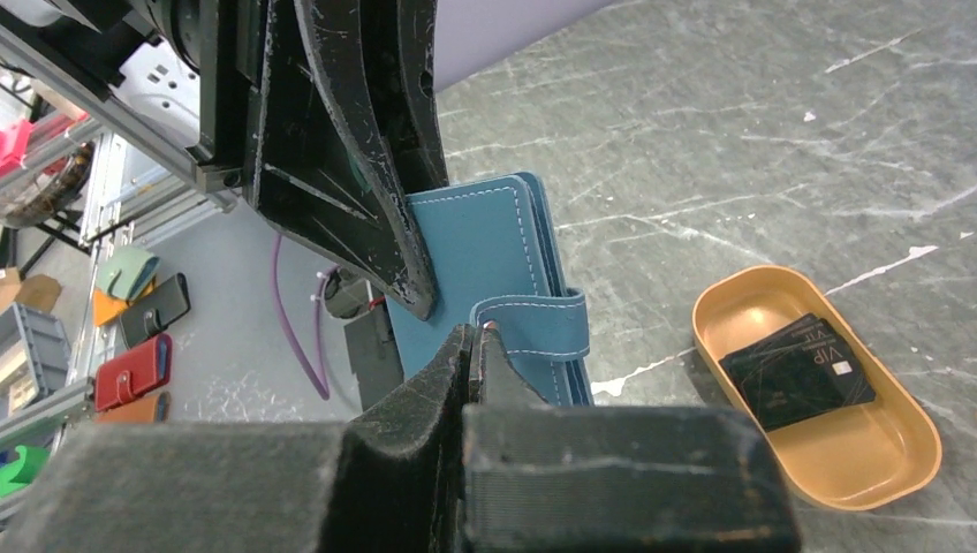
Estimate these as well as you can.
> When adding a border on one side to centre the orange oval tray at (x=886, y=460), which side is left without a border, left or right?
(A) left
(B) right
(A)
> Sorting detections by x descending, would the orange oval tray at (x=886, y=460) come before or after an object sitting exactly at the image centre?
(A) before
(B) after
(A)
